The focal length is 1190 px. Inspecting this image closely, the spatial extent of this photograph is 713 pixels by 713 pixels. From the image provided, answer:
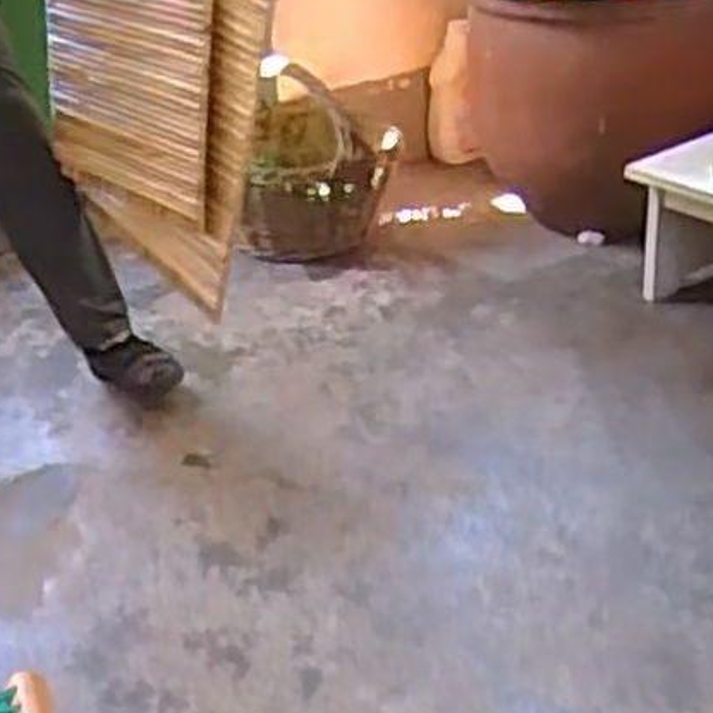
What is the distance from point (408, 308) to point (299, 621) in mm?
773

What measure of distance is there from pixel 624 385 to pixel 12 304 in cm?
108.0

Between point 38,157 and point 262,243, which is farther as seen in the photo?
point 262,243

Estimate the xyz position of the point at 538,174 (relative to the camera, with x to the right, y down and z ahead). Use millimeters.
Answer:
(314, -312, 2123)

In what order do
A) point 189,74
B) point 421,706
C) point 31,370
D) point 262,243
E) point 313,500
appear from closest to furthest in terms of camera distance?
point 421,706 → point 189,74 → point 313,500 → point 31,370 → point 262,243

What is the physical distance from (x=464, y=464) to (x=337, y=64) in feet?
3.408

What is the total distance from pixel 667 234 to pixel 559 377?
0.994 feet

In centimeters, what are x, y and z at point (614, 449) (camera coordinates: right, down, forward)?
(34.4, 12.5, 160.0)

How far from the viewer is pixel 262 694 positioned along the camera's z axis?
1252mm

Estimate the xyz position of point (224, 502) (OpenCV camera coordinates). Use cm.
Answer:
(-17.5, 19.3, 156.0)

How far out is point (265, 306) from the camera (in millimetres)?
2055

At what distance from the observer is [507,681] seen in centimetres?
125.6

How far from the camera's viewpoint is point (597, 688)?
1.241 m

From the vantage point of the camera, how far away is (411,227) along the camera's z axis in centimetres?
226.7

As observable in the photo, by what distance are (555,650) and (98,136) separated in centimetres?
85.7

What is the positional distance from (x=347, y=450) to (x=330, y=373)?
231 millimetres

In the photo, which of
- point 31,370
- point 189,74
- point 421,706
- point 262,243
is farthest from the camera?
point 262,243

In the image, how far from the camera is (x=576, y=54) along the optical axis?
6.631ft

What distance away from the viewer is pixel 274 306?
2054 millimetres

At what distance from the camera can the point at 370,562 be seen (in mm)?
1435

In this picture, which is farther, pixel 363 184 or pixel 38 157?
pixel 363 184

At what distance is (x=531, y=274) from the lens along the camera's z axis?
2058mm

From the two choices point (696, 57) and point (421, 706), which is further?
point (696, 57)
